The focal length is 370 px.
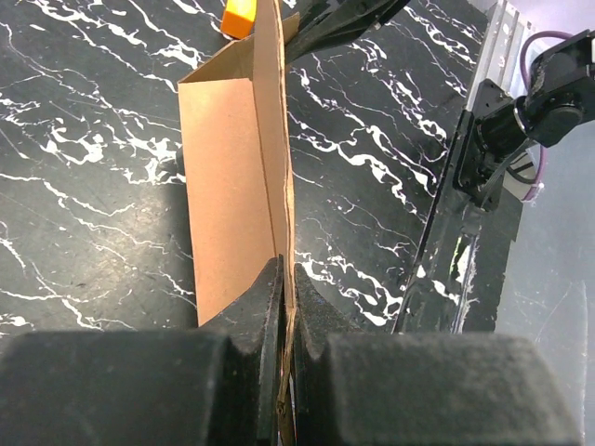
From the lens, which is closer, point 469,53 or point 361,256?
point 361,256

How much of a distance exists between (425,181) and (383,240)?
0.333 ft

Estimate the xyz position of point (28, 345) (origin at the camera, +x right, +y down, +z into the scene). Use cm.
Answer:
(-2.4, 1.1, 3.3)

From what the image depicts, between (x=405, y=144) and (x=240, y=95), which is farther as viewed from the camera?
(x=405, y=144)

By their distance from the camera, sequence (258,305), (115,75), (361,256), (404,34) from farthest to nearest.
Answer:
(404,34)
(361,256)
(115,75)
(258,305)

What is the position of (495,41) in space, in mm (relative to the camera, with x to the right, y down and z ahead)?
(324, -291, 568)

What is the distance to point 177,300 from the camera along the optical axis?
11.34 inches

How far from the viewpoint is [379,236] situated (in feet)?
1.250

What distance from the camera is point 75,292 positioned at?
0.860ft

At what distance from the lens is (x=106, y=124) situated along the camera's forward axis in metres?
0.301

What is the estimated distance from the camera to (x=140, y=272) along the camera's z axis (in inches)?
11.14

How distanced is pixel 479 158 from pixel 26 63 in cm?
49.0

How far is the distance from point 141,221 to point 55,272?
0.070m

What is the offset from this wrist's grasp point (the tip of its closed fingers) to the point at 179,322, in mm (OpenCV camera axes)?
(-85, 57, 135)

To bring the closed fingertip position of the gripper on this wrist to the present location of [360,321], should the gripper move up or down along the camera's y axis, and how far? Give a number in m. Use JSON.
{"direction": "down", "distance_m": 0.073}

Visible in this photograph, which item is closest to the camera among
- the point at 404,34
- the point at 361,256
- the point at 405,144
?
the point at 361,256

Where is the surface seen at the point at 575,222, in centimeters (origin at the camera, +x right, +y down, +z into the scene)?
(41.7, -0.4, 52.7)

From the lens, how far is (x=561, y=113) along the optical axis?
0.371m

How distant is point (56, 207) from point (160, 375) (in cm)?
29.3

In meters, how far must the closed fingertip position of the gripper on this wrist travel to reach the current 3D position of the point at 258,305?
0.054

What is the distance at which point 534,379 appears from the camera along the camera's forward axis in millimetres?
31

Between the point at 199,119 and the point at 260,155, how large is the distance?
0.147 ft

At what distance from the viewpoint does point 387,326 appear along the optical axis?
0.357 meters

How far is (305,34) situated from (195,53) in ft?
0.426

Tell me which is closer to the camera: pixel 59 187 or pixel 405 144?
pixel 59 187

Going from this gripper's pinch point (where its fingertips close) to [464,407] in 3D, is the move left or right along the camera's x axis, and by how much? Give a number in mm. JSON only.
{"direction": "right", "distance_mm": 16}

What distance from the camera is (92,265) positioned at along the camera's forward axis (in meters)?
0.271
